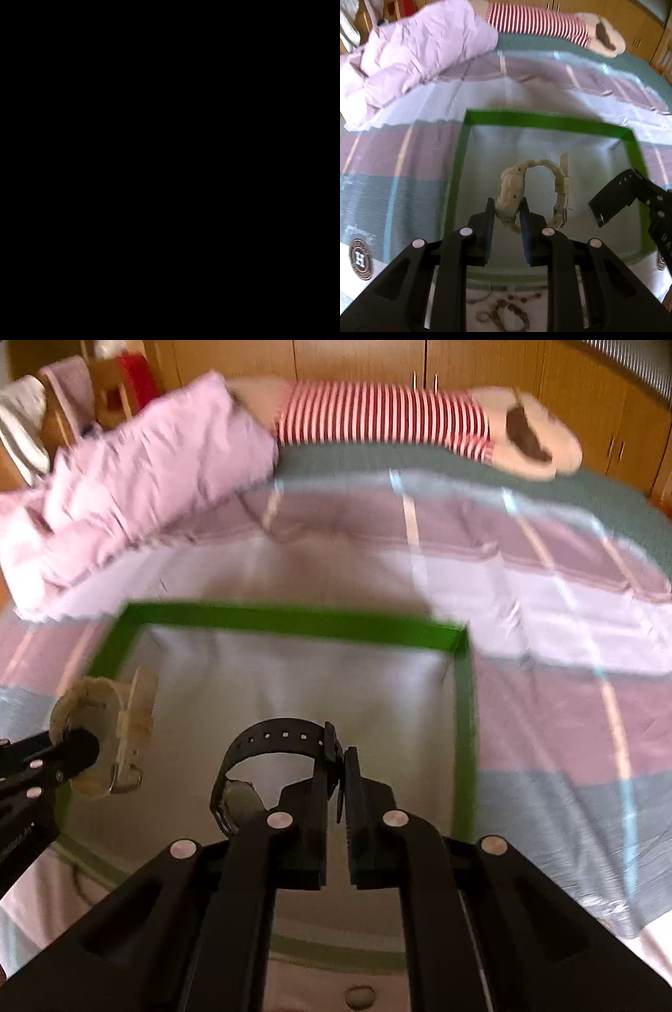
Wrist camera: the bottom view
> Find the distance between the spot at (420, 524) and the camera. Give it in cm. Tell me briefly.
The depth of the spot at (420, 524) is 39.3 cm.
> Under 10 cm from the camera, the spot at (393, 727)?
No
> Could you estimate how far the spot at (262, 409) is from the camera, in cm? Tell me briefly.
The spot at (262, 409) appears at a camera distance of 55.0 cm.
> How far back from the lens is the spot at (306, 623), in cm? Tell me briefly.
Along the camera's viewing axis, the spot at (306, 623) is 22.2 cm out.
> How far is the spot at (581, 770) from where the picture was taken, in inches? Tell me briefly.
From where the picture was taken, the spot at (581, 770) is about 8.0 in away.
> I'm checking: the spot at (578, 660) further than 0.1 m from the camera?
Yes
